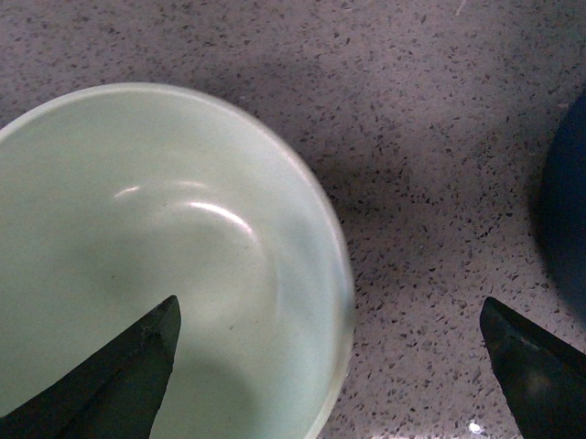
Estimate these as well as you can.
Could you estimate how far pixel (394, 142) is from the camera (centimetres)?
16
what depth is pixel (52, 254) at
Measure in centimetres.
14
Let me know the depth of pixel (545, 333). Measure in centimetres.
8
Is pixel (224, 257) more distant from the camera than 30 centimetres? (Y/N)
N
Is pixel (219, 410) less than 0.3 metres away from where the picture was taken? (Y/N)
Y
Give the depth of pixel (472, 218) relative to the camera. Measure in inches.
6
